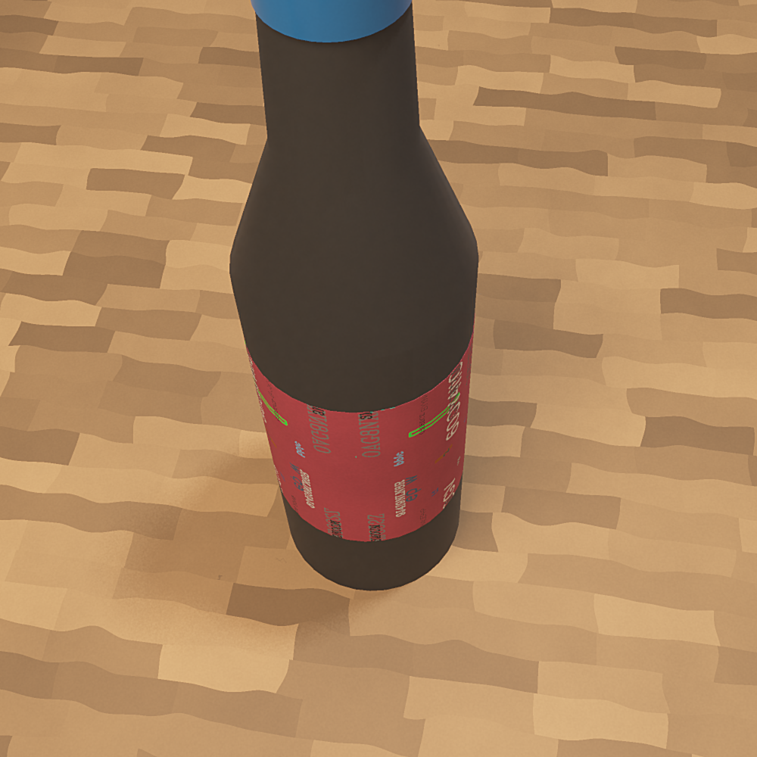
(1) Q: distance between the spot at pixel x=319, y=127 and the spot at pixel x=476, y=220?
(A) 24.8 centimeters
(B) 16.2 centimeters
(C) 10.6 centimeters
(D) 37.9 centimeters
Solution: A
(2) Q: distance between the spot at pixel x=359, y=286 and the spot at pixel x=308, y=465?
(A) 21.1 centimeters
(B) 7.7 centimeters
(C) 35.0 centimeters
(D) 12.7 centimeters
Solution: B
(3) Q: distance between the spot at pixel x=390, y=549 and the spot at pixel x=530, y=95?
(A) 13.3 centimeters
(B) 24.6 centimeters
(C) 7.2 centimeters
(D) 45.4 centimeters
Solution: B
(4) Between the spot at pixel x=319, y=127 and the spot at pixel x=390, y=549, how much farther out is the latter?
(A) 12.8 centimeters
(B) 7.5 centimeters
Solution: A
(5) How much greater is the camera distance to the spot at pixel x=308, y=465 than to the spot at pixel x=359, y=286?
(A) 6.2 centimeters
(B) 3.0 centimeters
Solution: A
(6) Would you say the spot at pixel x=407, y=222 sits under 32 centimeters away from the camera?
(A) No
(B) Yes
Solution: B
(7) depth from camera for the spot at pixel x=476, y=220
(A) 27.5 centimeters
(B) 71.1 centimeters
(C) 44.2 centimeters
(D) 17.1 centimeters
Solution: C
